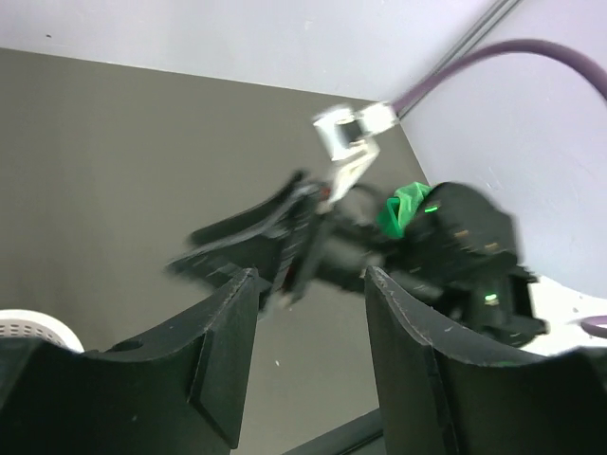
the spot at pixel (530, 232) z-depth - 84.1 cm
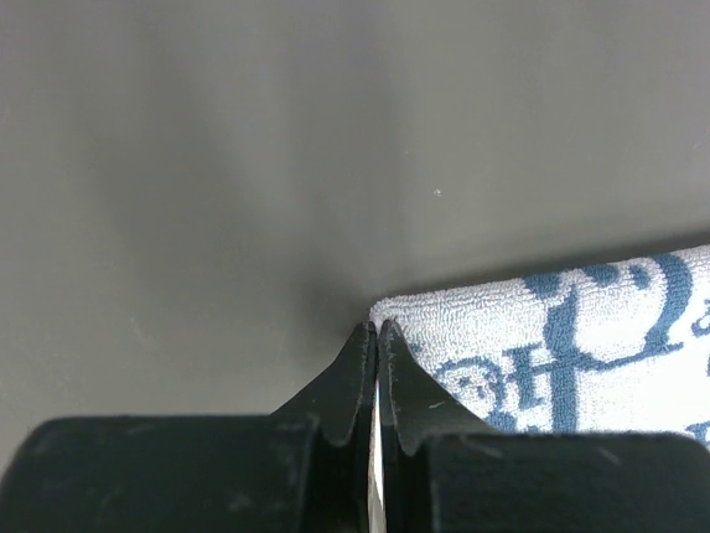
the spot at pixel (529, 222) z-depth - 15.0 cm
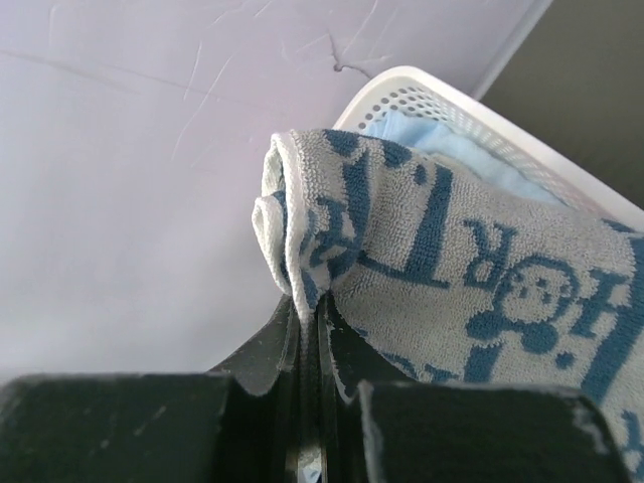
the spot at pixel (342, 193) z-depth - 12.5 cm
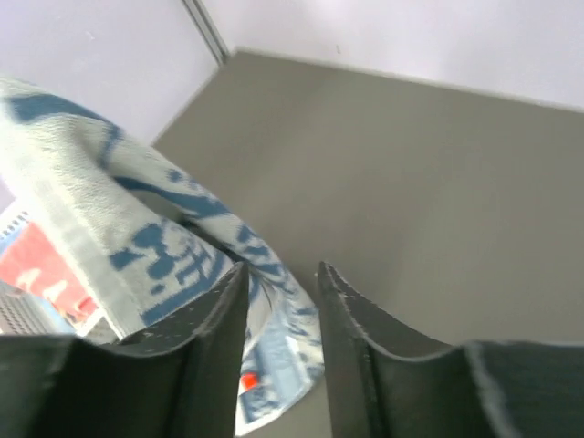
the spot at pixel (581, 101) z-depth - 47.6 cm
